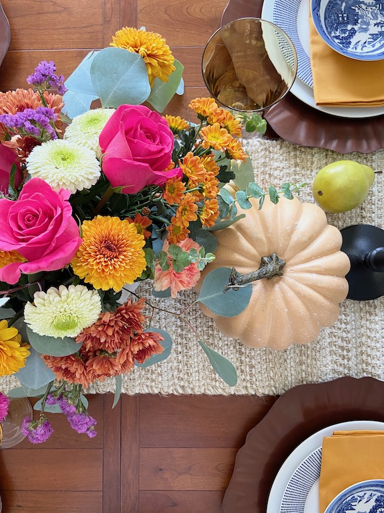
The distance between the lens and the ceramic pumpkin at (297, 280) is 31.9 inches.
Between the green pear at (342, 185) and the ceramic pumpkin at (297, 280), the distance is 5.5 inches.
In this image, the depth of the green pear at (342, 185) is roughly 33.2 inches.
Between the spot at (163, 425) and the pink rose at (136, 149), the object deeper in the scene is the spot at (163, 425).
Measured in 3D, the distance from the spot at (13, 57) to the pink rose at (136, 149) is 17.8 inches.
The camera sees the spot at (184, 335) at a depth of 35.0 inches.
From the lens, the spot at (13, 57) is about 36.1 inches away.
